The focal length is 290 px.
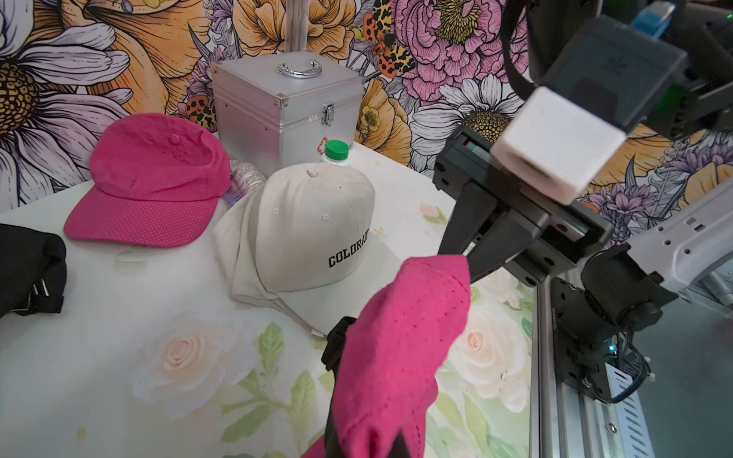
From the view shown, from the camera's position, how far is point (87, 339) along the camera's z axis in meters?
0.307

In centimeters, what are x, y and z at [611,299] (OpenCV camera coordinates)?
(32.7, 8.8, 38.2)

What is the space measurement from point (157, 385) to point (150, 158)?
34.7cm

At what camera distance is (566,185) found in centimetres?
9.4

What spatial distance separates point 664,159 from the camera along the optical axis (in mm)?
548

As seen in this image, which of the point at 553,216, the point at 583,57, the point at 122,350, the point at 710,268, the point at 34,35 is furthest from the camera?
the point at 34,35

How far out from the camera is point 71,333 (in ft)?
1.008

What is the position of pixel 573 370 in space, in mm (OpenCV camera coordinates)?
(289, 185, 399)

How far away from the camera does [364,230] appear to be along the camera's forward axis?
389mm

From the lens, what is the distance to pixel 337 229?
0.354 m

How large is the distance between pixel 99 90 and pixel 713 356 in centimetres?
107.0

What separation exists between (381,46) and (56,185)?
0.650 meters

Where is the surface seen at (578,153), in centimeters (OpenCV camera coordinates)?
(6.9, -2.3, 9.3)

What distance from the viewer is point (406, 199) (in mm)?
615

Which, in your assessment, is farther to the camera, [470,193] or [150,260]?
[150,260]

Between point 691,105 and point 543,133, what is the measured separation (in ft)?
0.527

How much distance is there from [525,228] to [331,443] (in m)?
0.138

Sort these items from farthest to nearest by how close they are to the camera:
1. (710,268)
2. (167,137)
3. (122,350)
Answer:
(167,137) → (710,268) → (122,350)

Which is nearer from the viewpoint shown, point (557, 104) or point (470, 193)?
point (557, 104)

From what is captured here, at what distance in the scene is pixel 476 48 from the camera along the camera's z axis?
1.950 ft

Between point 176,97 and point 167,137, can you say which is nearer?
point 167,137

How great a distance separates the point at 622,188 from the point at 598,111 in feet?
2.272

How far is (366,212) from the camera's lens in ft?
1.283
